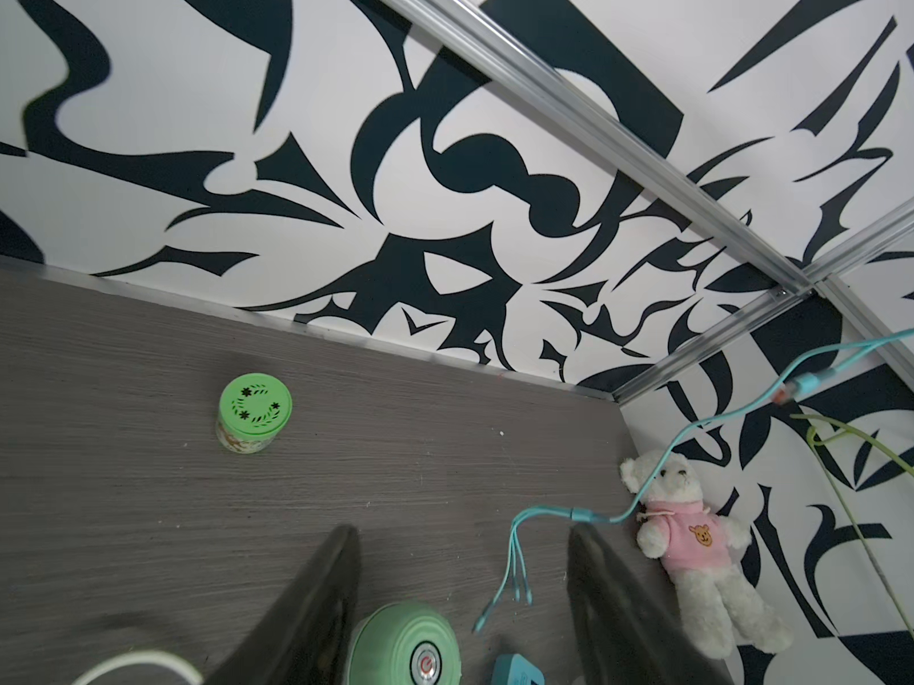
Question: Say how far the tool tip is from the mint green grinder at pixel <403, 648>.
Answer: About 27.9 cm.

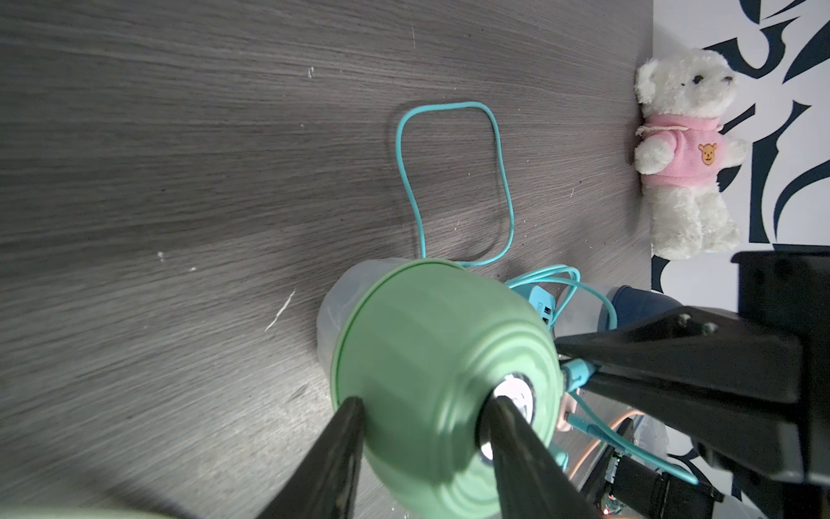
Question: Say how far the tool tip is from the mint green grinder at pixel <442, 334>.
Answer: About 2.8 cm.

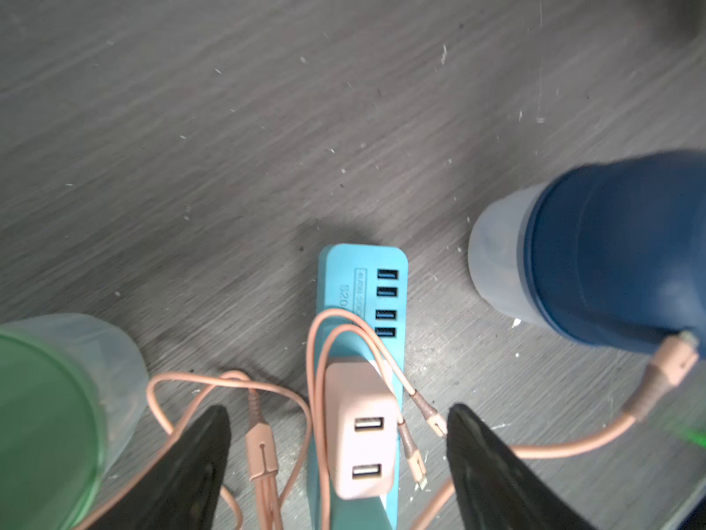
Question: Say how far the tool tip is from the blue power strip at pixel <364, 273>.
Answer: About 8.2 cm.

